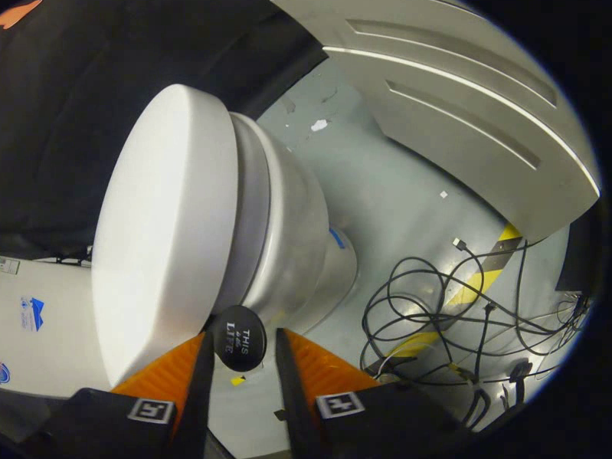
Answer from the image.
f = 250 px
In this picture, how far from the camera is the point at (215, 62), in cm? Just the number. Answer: 59.5
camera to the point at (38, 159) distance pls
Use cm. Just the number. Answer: 42.0
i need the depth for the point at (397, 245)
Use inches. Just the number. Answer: 18.6
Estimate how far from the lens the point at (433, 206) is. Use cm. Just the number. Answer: 45.2
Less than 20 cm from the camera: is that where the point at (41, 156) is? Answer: no
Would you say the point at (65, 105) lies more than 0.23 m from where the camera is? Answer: yes
